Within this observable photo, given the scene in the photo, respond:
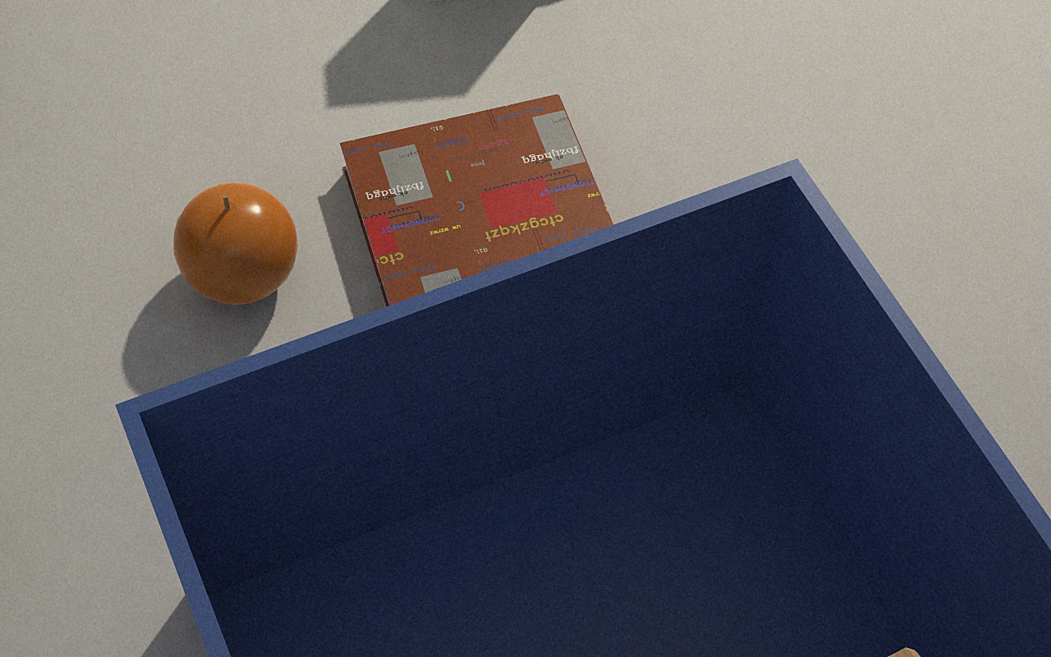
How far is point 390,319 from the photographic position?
66.0 centimetres

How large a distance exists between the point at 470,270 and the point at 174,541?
11.46 inches

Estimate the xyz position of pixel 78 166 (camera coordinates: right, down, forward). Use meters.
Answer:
(-0.248, -0.090, 0.920)

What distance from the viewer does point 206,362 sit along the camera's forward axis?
849 mm

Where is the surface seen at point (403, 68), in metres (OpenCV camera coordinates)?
(-0.071, -0.151, 0.963)

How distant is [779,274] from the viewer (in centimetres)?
75.0

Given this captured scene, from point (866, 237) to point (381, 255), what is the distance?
0.859ft

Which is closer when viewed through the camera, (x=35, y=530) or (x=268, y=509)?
(x=268, y=509)

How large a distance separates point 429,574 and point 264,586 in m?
0.08

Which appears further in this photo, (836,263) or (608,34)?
(608,34)

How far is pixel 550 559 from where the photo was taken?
786 millimetres

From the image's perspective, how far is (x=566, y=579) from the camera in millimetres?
780

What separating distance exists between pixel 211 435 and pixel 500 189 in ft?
0.89

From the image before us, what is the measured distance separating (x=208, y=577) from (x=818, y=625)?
28.1cm

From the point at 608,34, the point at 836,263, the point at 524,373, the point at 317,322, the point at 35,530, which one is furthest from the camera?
the point at 608,34

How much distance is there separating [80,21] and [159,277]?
198 mm

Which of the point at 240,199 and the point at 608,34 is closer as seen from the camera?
the point at 240,199

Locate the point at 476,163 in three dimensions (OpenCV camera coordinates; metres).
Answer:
(-0.026, -0.089, 0.896)

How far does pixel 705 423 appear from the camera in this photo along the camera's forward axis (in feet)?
2.72

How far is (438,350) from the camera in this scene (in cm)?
69.1

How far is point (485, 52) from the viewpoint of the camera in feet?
3.18

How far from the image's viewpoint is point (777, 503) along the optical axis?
80.3 centimetres

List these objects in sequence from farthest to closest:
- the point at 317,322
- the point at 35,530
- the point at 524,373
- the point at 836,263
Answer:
the point at 317,322 → the point at 35,530 → the point at 524,373 → the point at 836,263
